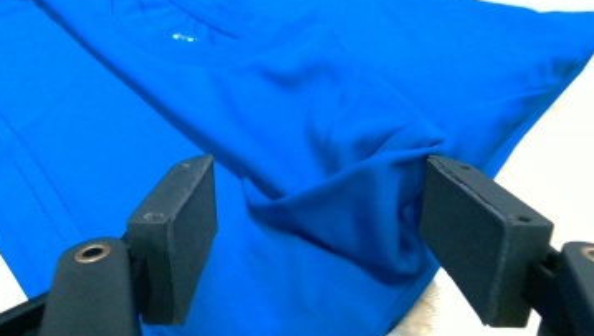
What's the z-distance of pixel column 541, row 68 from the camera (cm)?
16.4
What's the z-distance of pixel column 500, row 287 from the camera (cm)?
7.0
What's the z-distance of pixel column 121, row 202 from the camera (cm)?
13.2
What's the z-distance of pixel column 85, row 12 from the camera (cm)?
19.8
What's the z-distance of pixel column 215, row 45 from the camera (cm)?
18.5
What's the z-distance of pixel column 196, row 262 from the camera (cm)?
8.0
